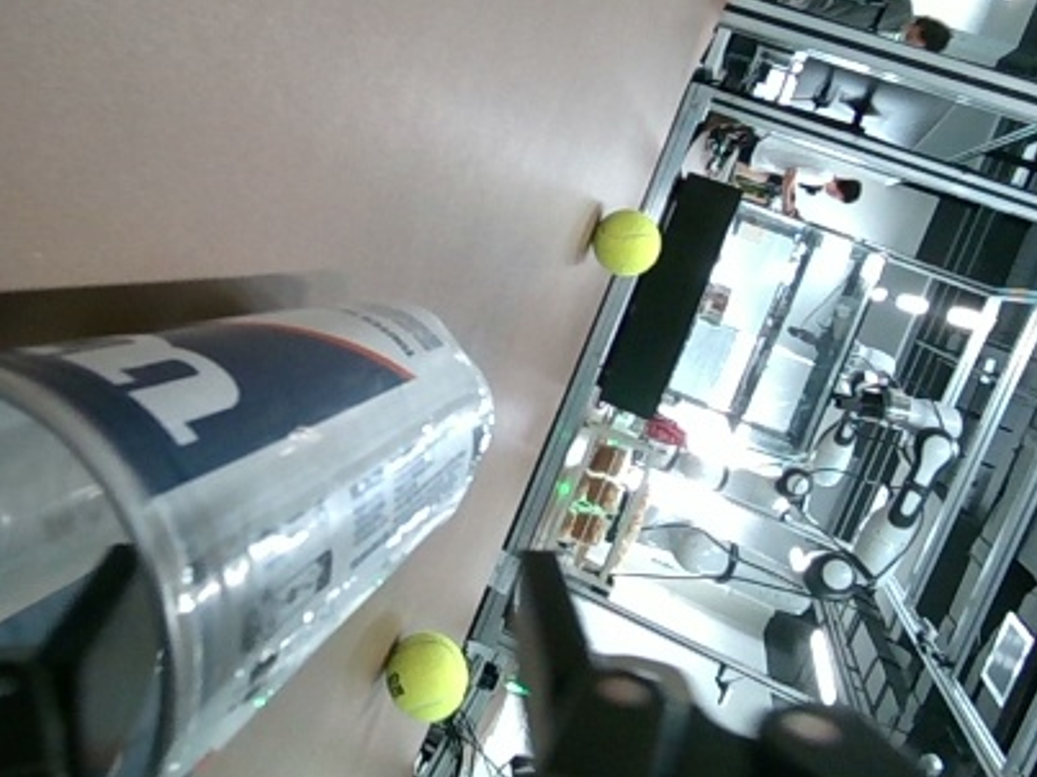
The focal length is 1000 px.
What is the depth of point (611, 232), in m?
1.019
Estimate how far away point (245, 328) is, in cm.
21.0
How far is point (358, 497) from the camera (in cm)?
19.3
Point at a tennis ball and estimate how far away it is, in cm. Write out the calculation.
Location: (428, 675)
Edges: (408, 714), (447, 635)
Size in pixels = √((447 - 408)² + (714 - 635)²) = 88 px
Physical size ≈ 6.7 cm
Distance = focal length × physical size / size in pixels = 1000 × 6.7 / 88 = 76.1 cm
